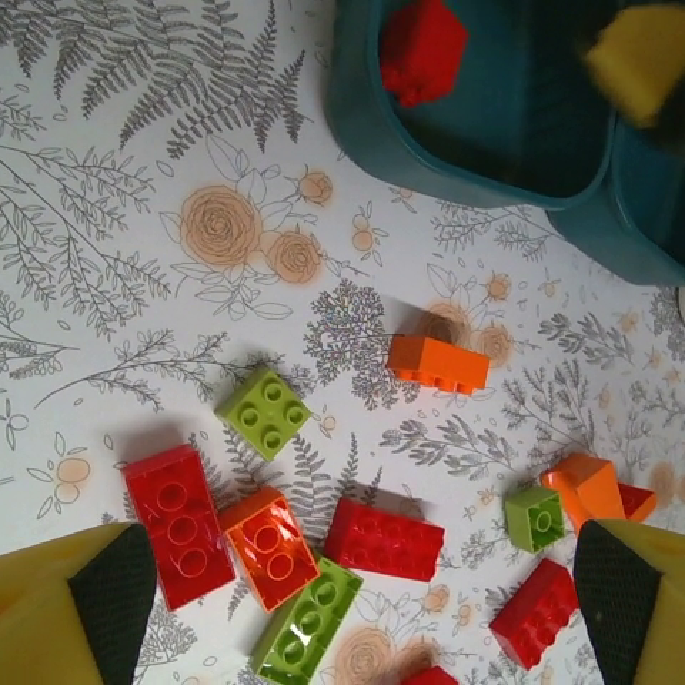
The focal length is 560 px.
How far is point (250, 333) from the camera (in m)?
0.28
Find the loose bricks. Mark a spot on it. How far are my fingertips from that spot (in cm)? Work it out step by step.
Where the fingertips would meet: at (363, 546), depth ≈ 9.4 cm
Loose bricks: at (384, 540), depth ≈ 29.8 cm
Forward = object depth − fingertip depth = 29.8 − 9.4 = 20.4 cm
Right of the fingertips ≈ 1.5 cm
Down from the fingertips ≈ 7.1 cm
Total distance = √(forward² + right² + down²) = √(20.4² + 1.5² + 7.1²) = 21.7 cm
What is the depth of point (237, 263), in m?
0.28
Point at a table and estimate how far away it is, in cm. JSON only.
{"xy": [63, 214], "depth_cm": 23.7}
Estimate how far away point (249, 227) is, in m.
0.28
